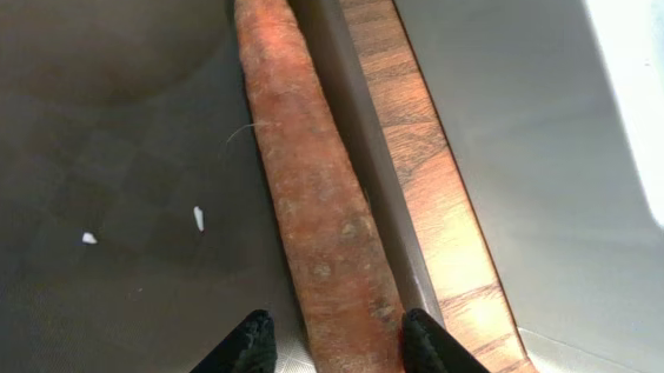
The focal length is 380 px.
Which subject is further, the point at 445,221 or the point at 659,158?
the point at 445,221

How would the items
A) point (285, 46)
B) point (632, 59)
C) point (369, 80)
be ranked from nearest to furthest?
point (632, 59)
point (285, 46)
point (369, 80)

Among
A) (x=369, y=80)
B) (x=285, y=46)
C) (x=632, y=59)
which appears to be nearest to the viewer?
(x=632, y=59)

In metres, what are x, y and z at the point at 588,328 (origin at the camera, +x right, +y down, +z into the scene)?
(0.071, 0.040, 0.104)

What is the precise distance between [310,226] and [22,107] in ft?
0.258

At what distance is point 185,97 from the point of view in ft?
0.346

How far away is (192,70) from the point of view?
0.106m

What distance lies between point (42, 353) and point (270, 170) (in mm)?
75

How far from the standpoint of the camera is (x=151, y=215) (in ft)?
0.337

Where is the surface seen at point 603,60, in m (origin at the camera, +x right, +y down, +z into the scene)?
(0.054, -0.025, 0.075)

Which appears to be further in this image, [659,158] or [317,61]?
[317,61]

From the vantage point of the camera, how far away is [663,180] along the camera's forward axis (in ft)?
0.246

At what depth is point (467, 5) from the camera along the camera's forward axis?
99mm

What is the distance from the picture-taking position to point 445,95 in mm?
120

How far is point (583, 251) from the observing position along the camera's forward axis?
0.096 metres

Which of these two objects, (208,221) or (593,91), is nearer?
(593,91)

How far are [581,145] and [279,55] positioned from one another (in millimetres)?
74

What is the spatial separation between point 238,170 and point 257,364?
52mm

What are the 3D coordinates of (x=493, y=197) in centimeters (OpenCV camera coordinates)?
(5.0, 0.3, 11.8)

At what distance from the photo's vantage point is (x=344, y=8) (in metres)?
0.118

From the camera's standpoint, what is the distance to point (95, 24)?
0.100 metres

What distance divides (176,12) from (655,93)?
114 millimetres

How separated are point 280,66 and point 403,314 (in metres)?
0.068
